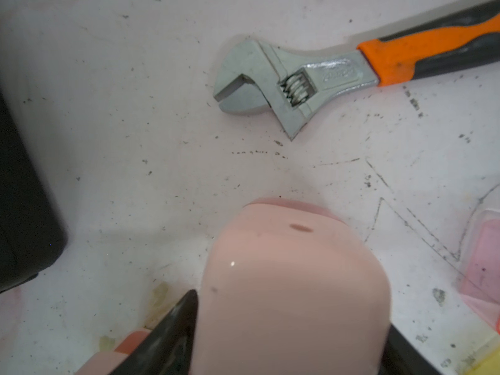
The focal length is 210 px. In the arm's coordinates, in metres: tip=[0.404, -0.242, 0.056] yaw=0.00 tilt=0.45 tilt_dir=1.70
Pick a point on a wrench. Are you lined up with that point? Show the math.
Wrench: pixel (270, 88)
Going straight down, the gripper lands at: (278, 265)
Gap right in the image ≈ -0.003 m
Gap up in the image ≈ 0.098 m
Image right, in the arm's axes = (cos(yaw), sin(yaw)) = (cos(0.00), sin(0.00)) = (1.000, 0.000)
Image up, in the arm's axes = (-sin(yaw), cos(yaw)) = (0.000, 1.000)
Move = gap right × image right + gap up × image up = -0.003 × (1.000, 0.000) + 0.098 × (0.000, 1.000) = (-0.003, 0.098) m
Target = tip + move = (0.404, -0.242) + (-0.003, 0.098) = (0.401, -0.144) m
Length of the move = √((-0.003)² + 0.098²) = 0.098 m
Lined up (within 0.02 m)? 0.098 ≥ 0.02, so no
